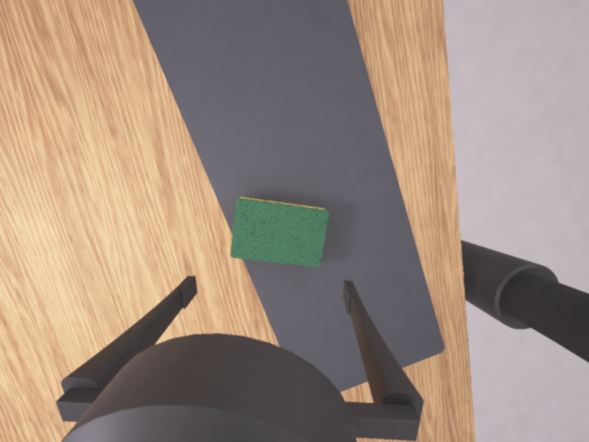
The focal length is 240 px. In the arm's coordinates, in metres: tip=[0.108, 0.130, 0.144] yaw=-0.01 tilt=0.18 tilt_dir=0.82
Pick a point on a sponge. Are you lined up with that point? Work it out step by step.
Sponge: pixel (279, 232)
Where the gripper would land: (271, 246)
Offset right in the image ≈ 0.009 m
Offset up in the image ≈ 0.015 m
Image right, in the arm's axes = (cos(yaw), sin(yaw)) = (cos(-0.01), sin(-0.01)) = (1.000, -0.010)
Image up, in the arm's axes = (-sin(yaw), cos(yaw)) = (0.010, 1.000)
Move = offset right · image right + offset up · image up = 0.009 · (1.000, -0.010) + 0.015 · (0.010, 1.000) = (0.009, 0.015) m
Target = tip + move = (0.108, 0.130) + (0.009, 0.015) = (0.117, 0.145) m
Distance to move = √(0.009² + 0.015²) = 0.017 m
Lined up (within 0.02 m)? 0.017 < 0.02, so yes
